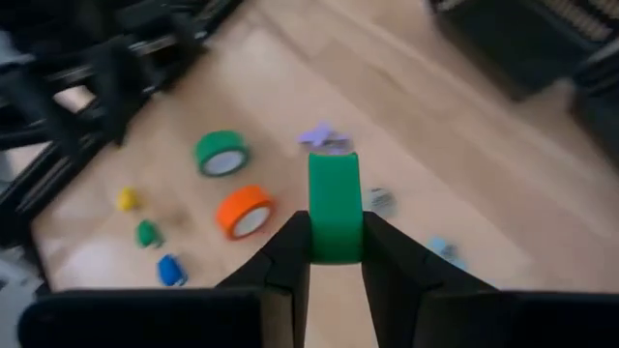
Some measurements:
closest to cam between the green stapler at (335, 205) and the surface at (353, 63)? That's the green stapler at (335, 205).
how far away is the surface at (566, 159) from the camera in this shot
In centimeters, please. Around 27.7 cm.
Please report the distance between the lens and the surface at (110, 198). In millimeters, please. 449 mm or so.
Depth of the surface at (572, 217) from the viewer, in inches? Its depth is about 10.4 in.
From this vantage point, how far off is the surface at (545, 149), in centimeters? About 28.5 cm from the camera.
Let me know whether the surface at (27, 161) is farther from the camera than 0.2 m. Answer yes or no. yes
